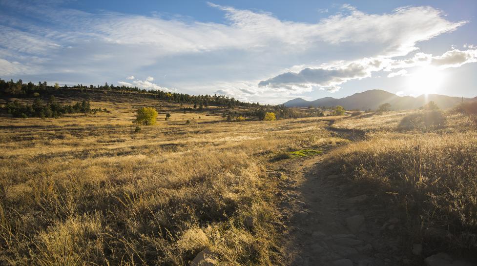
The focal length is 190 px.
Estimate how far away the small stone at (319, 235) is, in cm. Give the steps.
Edge pixels: (311, 235), (325, 235)
Actual size: about 34.1 cm
Apparent size = 325 - 311 = 14 px
Depth = focal length * actual size / apparent size = 190 * 34.1 / 14 = 462.8 cm
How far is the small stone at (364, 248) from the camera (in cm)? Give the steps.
Edge pixels: (357, 250), (372, 246)
Actual size: about 31.6 cm
Apparent size = sqrt((372 - 357)^2 + (250 - 246)^2) = 16 px
Depth = focal length * actual size / apparent size = 190 * 31.6 / 16 = 375.2 cm
